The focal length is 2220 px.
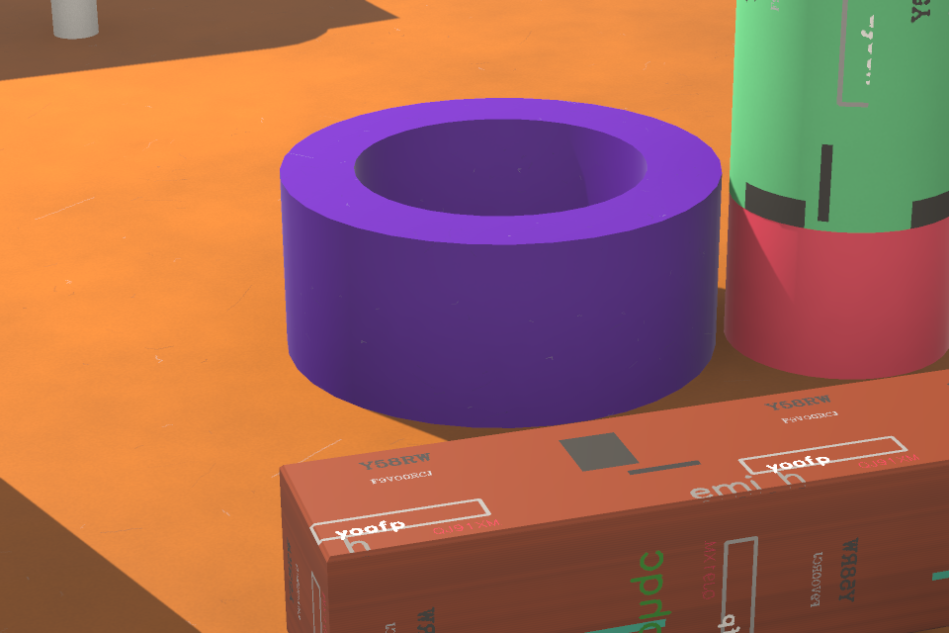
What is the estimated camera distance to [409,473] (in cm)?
43.6

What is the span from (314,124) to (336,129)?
15.9 cm

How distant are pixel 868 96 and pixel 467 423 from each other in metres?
0.125

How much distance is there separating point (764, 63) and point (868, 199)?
0.042 m

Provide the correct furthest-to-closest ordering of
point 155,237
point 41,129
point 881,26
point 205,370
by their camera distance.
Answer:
point 41,129 > point 155,237 > point 205,370 > point 881,26

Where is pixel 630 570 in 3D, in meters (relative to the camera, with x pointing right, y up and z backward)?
(0.030, -0.049, -0.426)

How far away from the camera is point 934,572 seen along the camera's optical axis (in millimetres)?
449

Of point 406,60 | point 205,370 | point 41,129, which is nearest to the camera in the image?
point 205,370

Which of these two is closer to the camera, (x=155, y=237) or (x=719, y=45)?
(x=155, y=237)

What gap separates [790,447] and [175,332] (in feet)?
0.691

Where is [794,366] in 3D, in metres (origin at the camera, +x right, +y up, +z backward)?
(0.082, -0.013, -0.570)

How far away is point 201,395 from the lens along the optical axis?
561 mm

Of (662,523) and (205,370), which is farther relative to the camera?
(205,370)

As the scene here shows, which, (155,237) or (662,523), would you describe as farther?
(155,237)

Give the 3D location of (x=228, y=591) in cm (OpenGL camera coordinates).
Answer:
(-5.2, -5.8, -47.1)

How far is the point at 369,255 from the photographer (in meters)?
0.536

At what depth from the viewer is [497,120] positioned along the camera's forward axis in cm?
61.1

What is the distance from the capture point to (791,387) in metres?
0.563

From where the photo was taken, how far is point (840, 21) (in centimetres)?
53.1

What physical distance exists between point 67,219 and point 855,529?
32.0 cm

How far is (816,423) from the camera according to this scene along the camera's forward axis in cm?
45.5

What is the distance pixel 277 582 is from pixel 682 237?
0.140 m

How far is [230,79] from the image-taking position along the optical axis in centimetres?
81.0
